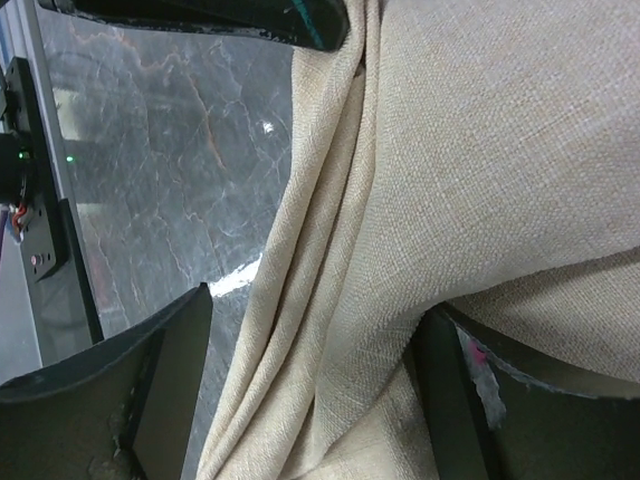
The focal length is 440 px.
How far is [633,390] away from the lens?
0.213 feet

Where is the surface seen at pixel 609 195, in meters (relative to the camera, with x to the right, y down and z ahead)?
(0.062, -0.010, 0.094)

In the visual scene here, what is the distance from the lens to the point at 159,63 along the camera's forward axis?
0.253 metres

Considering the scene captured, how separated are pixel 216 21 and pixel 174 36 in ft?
0.418

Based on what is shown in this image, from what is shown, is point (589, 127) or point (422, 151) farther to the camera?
point (422, 151)

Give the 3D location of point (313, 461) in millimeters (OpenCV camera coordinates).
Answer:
(-2, 83, 162)

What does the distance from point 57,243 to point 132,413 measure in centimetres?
32.6

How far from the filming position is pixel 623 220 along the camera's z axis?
0.316 feet

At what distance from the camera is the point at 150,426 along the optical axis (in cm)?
9.4

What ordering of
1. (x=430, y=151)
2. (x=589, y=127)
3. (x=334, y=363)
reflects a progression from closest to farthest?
(x=589, y=127) < (x=430, y=151) < (x=334, y=363)

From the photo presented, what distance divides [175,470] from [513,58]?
0.133 metres

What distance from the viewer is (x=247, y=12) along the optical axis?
0.436 feet

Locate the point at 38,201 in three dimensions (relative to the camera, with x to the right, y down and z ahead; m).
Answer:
(-0.241, -0.033, 0.368)

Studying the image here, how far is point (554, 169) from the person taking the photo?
9.6cm

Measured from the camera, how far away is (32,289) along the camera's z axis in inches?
16.16

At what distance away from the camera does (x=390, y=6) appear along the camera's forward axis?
13.4 centimetres

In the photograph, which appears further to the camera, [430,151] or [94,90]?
[94,90]

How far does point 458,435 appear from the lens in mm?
100

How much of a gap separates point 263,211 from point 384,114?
0.093 meters

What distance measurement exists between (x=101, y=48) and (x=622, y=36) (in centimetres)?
31.2

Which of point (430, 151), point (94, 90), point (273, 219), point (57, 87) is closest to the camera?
point (430, 151)

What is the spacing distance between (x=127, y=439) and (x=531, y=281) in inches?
4.27

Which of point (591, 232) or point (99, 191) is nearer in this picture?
point (591, 232)
